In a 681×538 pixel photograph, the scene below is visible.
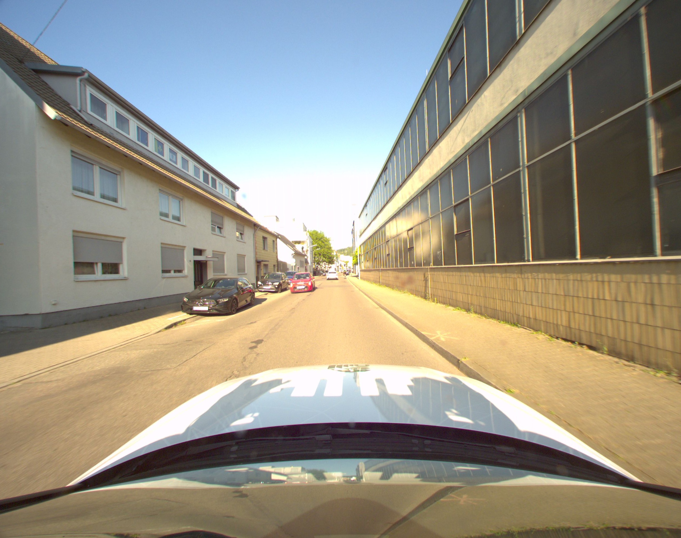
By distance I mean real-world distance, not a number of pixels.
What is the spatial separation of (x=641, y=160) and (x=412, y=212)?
906 centimetres

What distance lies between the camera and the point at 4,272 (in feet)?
24.0

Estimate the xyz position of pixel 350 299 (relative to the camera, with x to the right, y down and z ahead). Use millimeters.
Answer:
(251, 1630, 13152)

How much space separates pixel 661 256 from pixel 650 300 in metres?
0.54

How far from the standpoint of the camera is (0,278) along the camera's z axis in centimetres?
731

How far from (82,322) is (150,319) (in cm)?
173

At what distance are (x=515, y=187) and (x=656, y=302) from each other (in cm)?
316

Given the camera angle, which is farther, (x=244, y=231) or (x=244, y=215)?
(x=244, y=231)

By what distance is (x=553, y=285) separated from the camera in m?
4.44

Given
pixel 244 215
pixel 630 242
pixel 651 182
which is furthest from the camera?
pixel 244 215

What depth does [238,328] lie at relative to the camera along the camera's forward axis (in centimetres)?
689

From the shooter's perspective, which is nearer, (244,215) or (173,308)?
(173,308)

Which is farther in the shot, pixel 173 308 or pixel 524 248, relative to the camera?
pixel 173 308

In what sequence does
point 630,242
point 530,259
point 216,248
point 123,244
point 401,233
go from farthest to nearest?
point 216,248 > point 401,233 > point 123,244 > point 530,259 > point 630,242

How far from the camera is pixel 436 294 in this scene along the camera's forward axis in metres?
9.50

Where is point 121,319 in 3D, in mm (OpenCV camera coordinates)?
(-7533, 1734, 8578)

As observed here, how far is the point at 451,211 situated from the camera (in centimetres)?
834

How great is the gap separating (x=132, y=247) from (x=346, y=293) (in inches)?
433

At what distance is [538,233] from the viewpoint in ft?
16.4

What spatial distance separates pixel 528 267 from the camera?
501cm

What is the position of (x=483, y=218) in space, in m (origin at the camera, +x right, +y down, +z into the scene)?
(5.48, -1.90, 10.10)

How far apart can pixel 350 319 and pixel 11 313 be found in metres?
9.80

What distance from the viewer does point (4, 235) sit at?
737 cm
